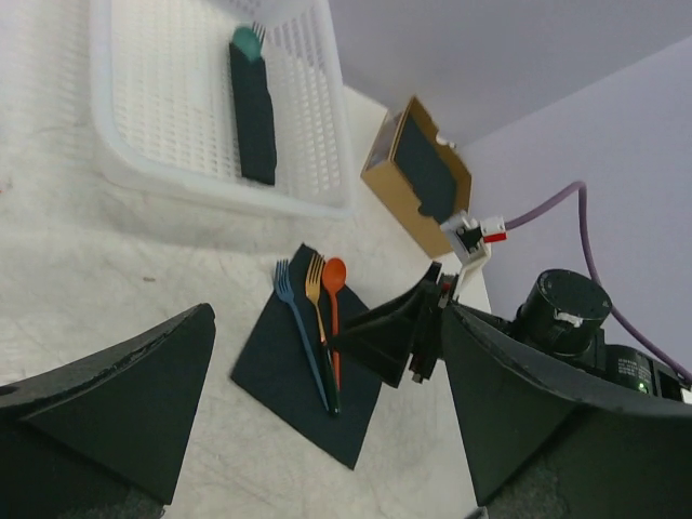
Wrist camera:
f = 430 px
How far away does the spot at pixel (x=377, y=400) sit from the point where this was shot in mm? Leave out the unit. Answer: 556
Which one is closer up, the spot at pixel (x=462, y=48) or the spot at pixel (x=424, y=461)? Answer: spot at pixel (x=424, y=461)
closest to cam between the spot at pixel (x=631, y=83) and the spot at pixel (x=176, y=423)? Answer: spot at pixel (x=176, y=423)
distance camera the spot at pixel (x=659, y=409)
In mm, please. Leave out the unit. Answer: 62
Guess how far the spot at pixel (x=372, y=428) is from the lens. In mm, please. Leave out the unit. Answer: 532
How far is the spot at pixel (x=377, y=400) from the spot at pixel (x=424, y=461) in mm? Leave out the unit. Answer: 123
